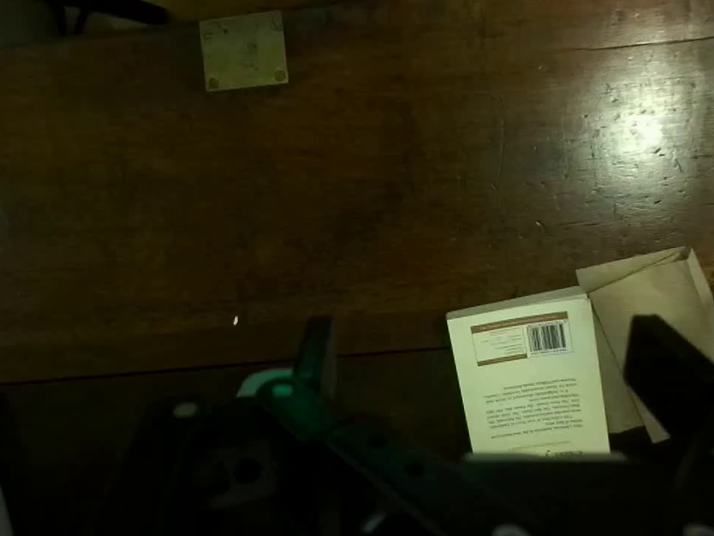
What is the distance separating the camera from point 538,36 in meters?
0.445

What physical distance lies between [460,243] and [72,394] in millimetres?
424

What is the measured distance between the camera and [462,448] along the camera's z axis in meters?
0.538

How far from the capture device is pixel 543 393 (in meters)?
0.503

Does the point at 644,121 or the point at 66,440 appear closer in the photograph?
the point at 644,121

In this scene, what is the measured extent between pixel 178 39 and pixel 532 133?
31.4 centimetres

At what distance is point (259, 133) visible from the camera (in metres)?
0.489

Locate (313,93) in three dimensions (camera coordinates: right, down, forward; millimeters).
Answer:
(-37, -151, 476)

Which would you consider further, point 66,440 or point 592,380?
point 66,440

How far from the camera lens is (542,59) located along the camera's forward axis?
17.65 inches

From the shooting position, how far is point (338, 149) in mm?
484

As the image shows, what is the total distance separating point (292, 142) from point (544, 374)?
1.030 ft

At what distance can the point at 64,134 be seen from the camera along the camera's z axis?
0.510 metres

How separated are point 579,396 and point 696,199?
0.201m

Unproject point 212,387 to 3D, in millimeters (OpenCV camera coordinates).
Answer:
(-145, 120, 555)

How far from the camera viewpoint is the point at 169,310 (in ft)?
1.770

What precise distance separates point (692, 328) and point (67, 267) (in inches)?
23.07

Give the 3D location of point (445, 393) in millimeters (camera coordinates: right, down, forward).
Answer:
(87, 122, 528)

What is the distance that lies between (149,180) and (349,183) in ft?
0.604

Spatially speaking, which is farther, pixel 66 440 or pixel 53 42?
pixel 66 440

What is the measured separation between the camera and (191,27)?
1.559ft
